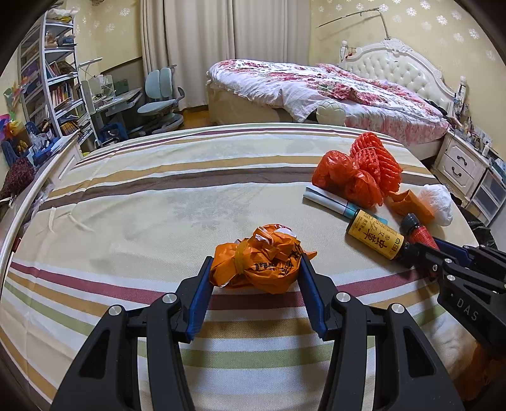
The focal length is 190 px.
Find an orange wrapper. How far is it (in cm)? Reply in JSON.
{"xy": [266, 261], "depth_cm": 9.9}
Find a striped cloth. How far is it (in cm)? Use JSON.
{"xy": [132, 223], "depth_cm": 17.1}
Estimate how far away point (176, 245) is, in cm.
15.4
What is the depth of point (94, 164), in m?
0.277
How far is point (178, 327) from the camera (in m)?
0.061
